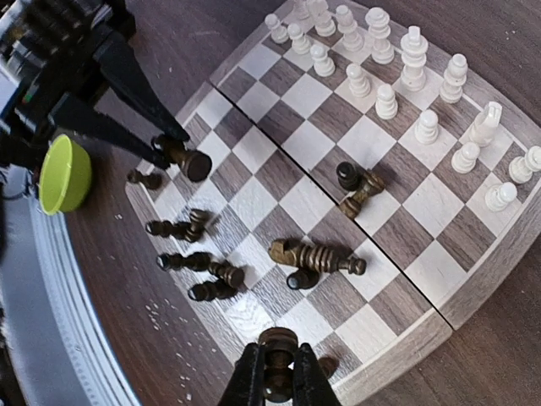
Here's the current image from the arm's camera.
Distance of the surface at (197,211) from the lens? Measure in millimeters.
Approx. 221 mm
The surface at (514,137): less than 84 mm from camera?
No
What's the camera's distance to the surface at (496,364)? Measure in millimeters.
Approx. 142 mm
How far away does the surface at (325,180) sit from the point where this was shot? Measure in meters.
Approx. 0.193 m
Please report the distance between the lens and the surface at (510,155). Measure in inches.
Approx. 5.6 in
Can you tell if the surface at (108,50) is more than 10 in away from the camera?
No
